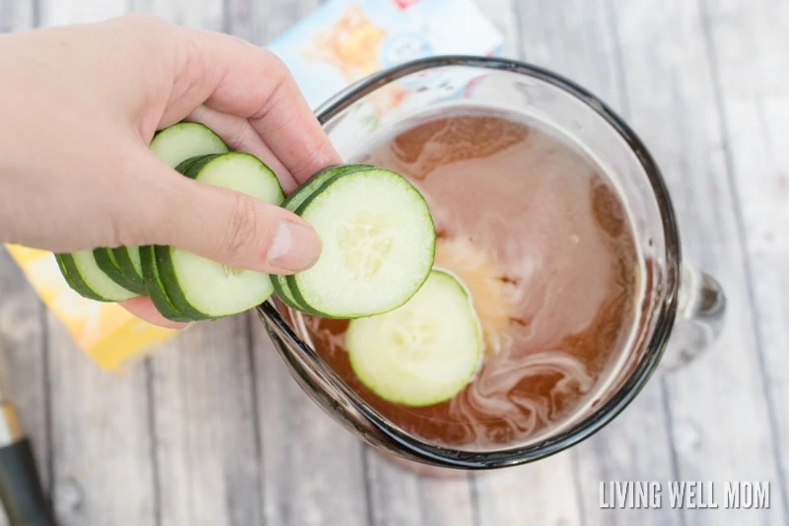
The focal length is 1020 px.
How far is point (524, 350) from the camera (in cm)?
32.9
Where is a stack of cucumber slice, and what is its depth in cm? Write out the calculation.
Location: (330, 202)
Endpoints: (55, 255), (434, 234)
Size in the image = sqrt((434 - 55)^2 + (255 - 234)^2) = 380 px
Physical size ≈ 11.4 cm
Distance = focal length * physical size / size in the image = 1020 * 11.4 / 380 = 30.6 cm
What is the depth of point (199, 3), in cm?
44.5
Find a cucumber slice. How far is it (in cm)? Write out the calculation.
Location: (207, 274)
Endpoints: (197, 319), (245, 154)
Size in the image = sqrt((245 - 197)^2 + (319 - 154)^2) = 172 px
Physical size ≈ 5.1 cm
Distance = focal length * physical size / size in the image = 1020 * 5.1 / 172 = 30.2 cm
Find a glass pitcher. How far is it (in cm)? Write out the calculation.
Location: (636, 186)
Endpoints: (427, 60), (609, 419)
Size in the image = sqrt((609 - 427)^2 + (419 - 60)^2) = 402 px
Physical size ≈ 12.8 cm
Distance = focal length * physical size / size in the image = 1020 * 12.8 / 402 = 32.5 cm
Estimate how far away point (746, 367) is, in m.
0.429
